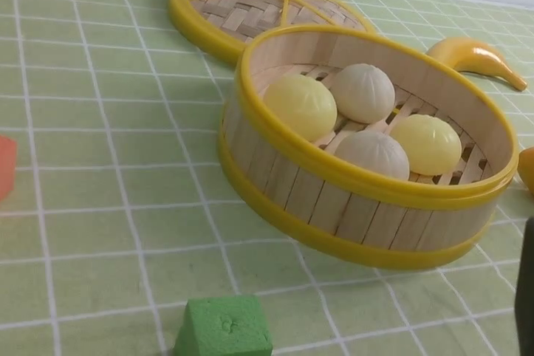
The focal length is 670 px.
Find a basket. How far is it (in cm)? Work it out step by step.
Pixel: (391, 224)
Opposite edges: (233, 95), (495, 203)
Apparent size = sqrt((495 - 233)**2 + (203 - 95)**2) = 283 px
Real size ~ 19.3 cm
Depth = focal length * real size / apparent size = 670 * 19.3 / 283 = 45.7 cm
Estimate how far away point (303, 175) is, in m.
0.416
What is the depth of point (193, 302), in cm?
32.2
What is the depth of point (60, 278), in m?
0.348
